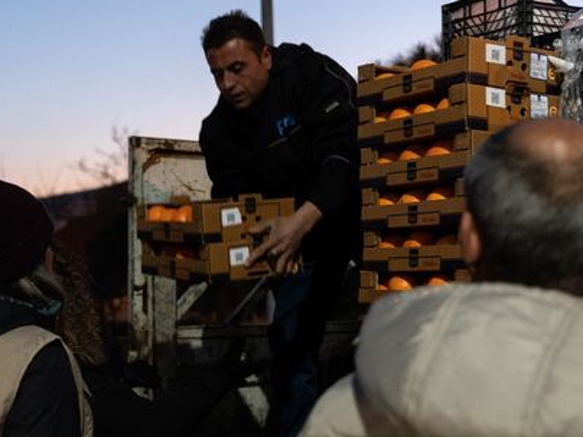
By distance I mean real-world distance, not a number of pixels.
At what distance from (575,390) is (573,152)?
0.39m

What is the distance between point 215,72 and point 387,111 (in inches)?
37.8

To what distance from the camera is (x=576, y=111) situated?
441 cm

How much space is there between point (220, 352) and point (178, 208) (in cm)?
159

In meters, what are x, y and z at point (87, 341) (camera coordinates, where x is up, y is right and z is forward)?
(-0.58, -0.97, 4.52)

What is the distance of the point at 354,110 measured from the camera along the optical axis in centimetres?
499

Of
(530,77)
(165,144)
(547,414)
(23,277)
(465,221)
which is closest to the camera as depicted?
(547,414)

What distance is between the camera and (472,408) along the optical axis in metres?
1.25

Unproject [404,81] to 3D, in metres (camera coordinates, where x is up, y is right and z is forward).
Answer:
(0.64, 0.53, 4.53)

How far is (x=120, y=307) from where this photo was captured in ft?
68.5

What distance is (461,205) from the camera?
4.27 meters

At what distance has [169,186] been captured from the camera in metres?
6.93

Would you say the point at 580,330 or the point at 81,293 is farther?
the point at 81,293

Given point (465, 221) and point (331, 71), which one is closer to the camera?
point (465, 221)

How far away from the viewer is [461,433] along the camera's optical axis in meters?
1.26

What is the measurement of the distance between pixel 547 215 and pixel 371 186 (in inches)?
128

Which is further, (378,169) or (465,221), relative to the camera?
(378,169)

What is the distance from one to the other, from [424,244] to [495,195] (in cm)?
305

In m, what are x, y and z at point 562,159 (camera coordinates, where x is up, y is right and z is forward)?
(0.09, 0.40, 1.44)

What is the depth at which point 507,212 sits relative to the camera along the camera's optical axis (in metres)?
1.46

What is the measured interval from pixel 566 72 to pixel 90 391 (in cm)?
277

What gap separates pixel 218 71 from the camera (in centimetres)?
502

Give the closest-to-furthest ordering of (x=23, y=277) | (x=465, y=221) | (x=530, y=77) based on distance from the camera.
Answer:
(x=465, y=221), (x=23, y=277), (x=530, y=77)
